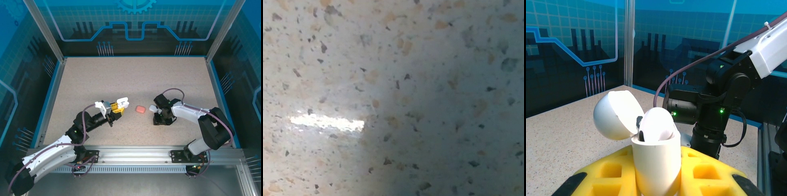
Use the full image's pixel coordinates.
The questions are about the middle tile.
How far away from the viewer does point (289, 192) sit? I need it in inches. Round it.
Approximately 4 inches.
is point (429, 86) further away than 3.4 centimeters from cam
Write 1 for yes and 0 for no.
1
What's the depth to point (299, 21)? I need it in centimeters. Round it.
About 8 centimeters from the camera.
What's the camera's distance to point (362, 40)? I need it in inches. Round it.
Looks like 3 inches.
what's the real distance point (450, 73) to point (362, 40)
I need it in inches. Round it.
Looks like 1 inch.
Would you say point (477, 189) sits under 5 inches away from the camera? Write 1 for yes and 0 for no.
1
